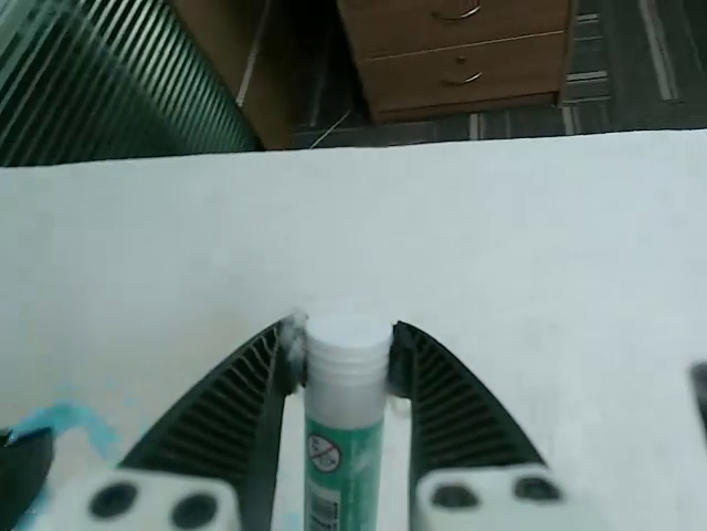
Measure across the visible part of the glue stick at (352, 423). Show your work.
True size ~ 2.0 cm
Opposite edges: (306, 422), (382, 424)
Apparent size = sqrt((382 - 306)**2 + (424 - 422)**2) = 76 px
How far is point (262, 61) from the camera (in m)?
1.388
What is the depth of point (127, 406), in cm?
41.4
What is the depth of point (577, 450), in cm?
31.7
